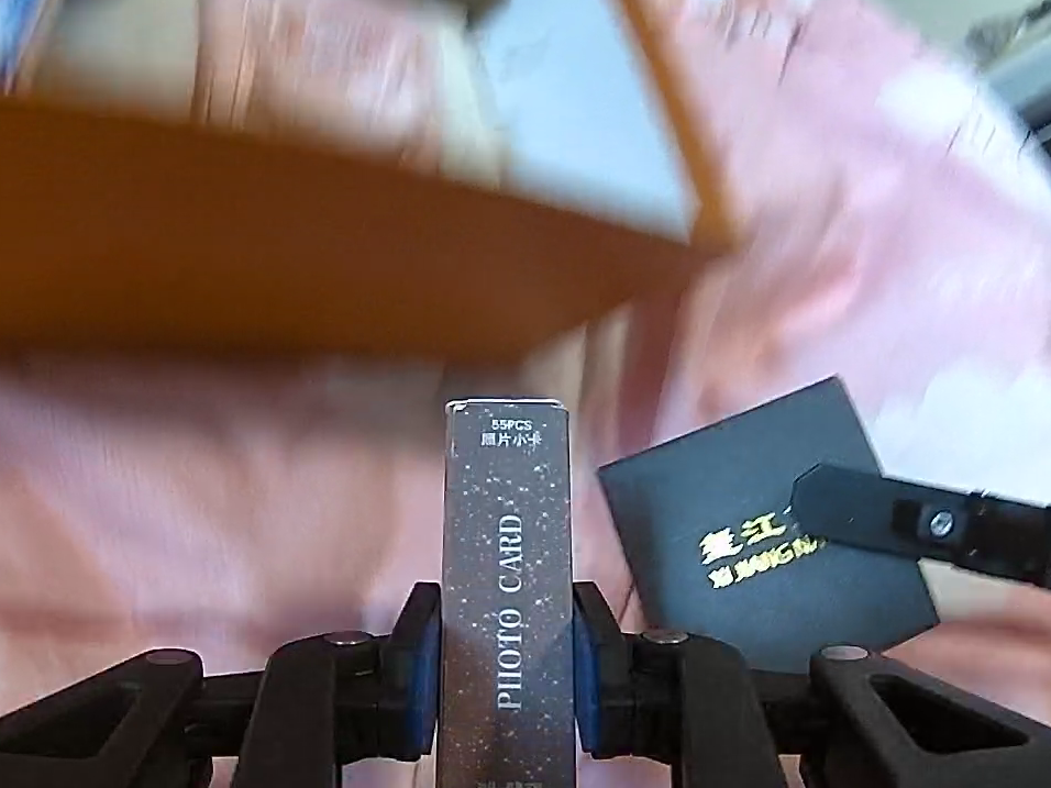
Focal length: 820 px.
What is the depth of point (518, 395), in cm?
33.0
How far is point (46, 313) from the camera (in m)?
0.17
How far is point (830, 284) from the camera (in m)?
0.37
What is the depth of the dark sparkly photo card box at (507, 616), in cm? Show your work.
Real size ≈ 2.2 cm
Opposite edges: (441, 615), (572, 617)
Size in pixels = √((572 − 441)² + (617 − 615)²) = 131 px
Distance = focal length × real size ÷ size in pixels = 820 × 2.2 ÷ 131 = 13.8 cm
